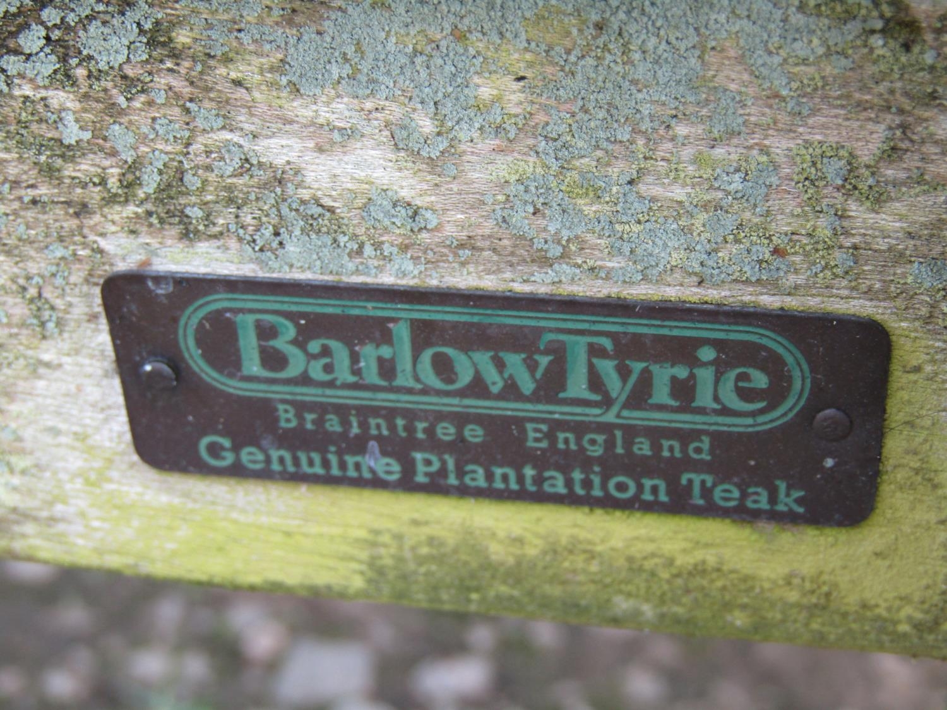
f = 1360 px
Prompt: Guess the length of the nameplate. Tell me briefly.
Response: 6.4 cm or so.

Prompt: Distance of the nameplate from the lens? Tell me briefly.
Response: About 11.4 cm.

